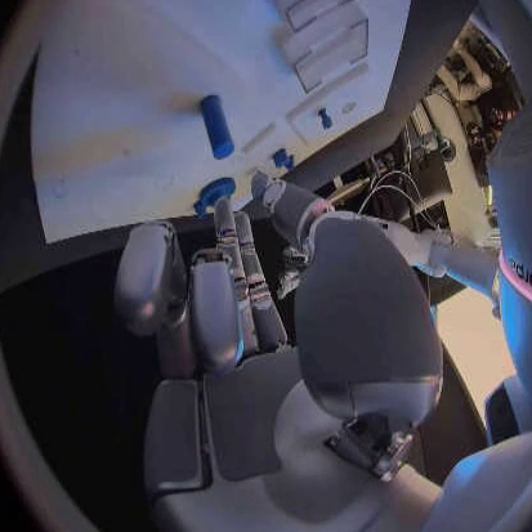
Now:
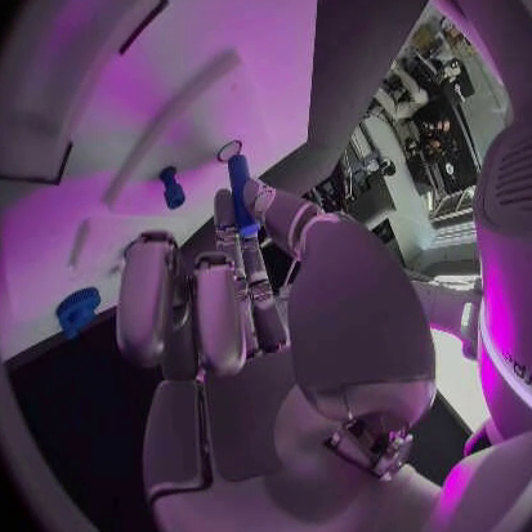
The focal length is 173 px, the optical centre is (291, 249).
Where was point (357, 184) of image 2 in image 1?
[416, 161]
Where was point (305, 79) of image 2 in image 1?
[389, 76]
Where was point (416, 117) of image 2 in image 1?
[480, 102]
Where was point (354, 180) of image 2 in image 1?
[413, 156]
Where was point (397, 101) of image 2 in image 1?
[460, 82]
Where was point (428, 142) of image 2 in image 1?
[491, 130]
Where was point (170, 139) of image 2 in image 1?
[332, 95]
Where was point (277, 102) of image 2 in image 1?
[374, 86]
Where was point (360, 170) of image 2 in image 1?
[419, 147]
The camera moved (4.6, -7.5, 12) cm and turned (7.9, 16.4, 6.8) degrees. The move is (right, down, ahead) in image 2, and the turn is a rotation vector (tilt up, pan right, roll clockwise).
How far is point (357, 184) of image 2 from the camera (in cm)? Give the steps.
Match in image 1: (416, 161)
Lens distortion: too large to triangulate
Depth ≈ 147.9 cm
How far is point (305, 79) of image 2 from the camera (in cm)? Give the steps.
Match in image 1: (389, 76)
Lens distortion: too large to triangulate
Depth ≈ 10.9 cm
